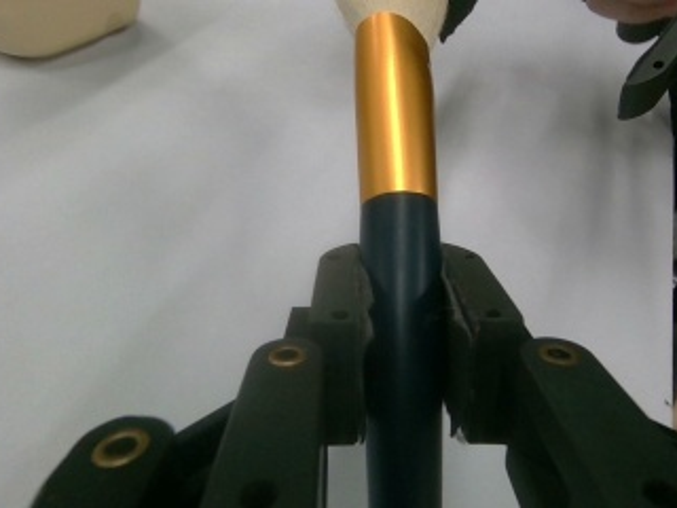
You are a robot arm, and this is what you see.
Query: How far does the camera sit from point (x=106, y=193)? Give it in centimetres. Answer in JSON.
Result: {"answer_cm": 18.6}
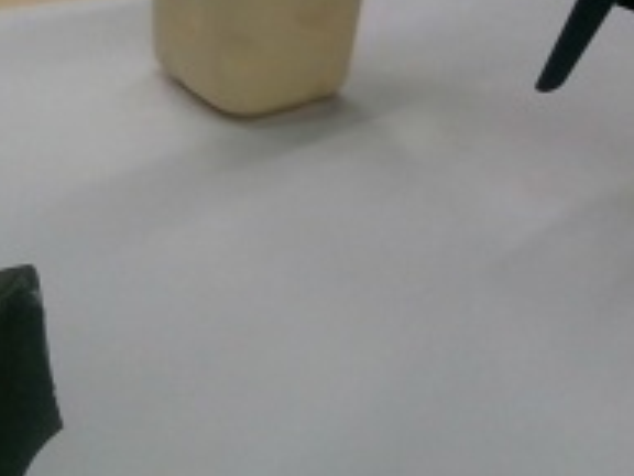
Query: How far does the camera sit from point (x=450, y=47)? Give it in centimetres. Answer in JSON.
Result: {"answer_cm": 46.0}
